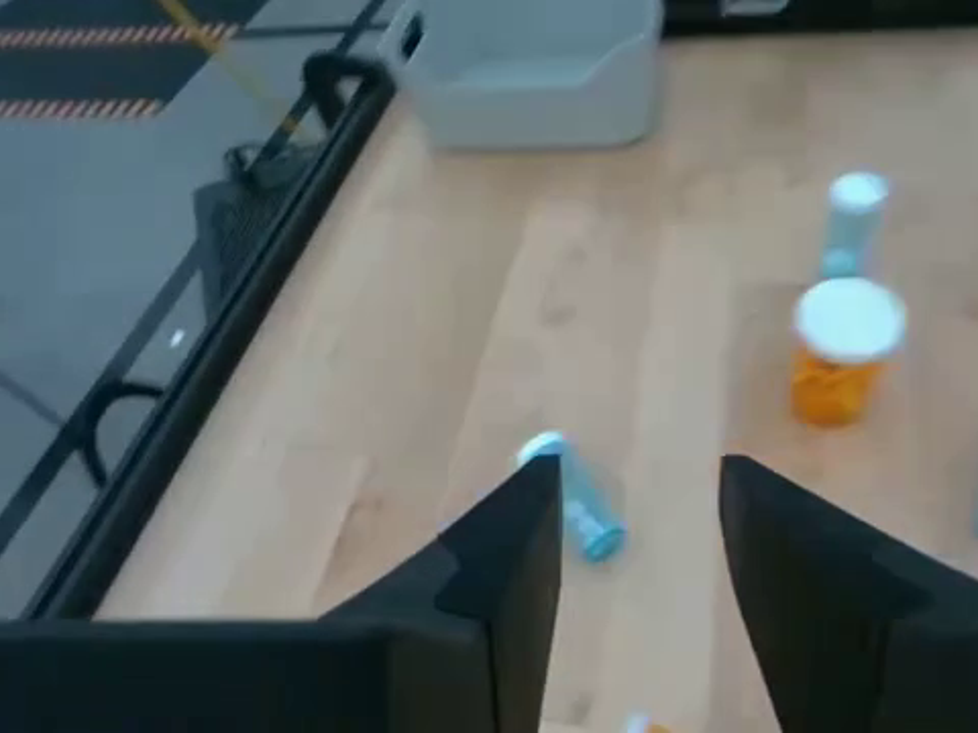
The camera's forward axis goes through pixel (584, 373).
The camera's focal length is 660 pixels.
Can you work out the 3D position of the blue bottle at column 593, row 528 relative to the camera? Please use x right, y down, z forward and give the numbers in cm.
(0.4, 7.0, 29.9)

